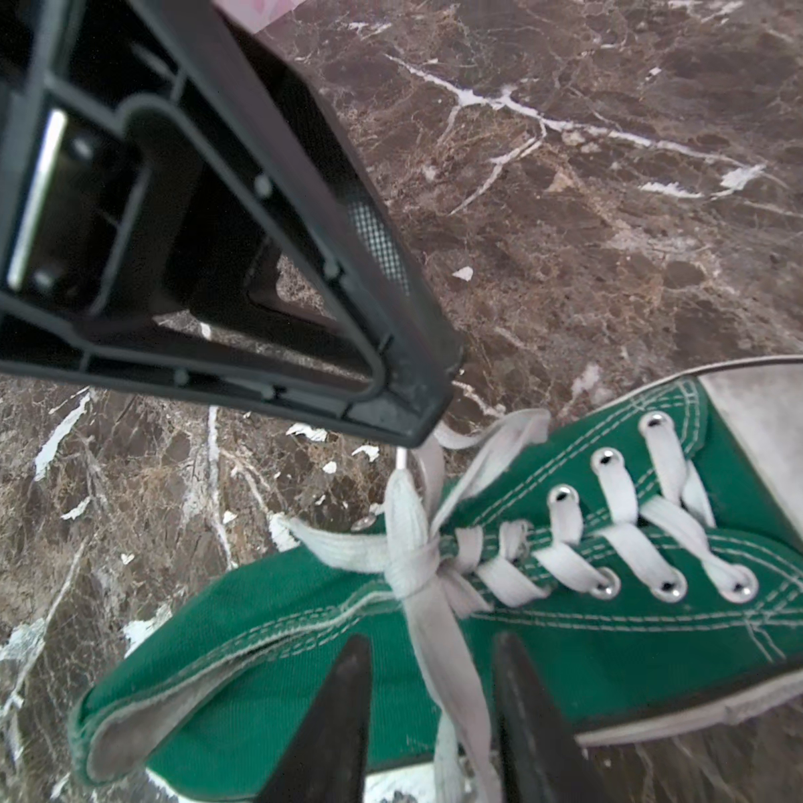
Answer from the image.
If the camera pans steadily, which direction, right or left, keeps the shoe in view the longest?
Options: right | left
right
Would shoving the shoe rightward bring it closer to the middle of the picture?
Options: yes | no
no
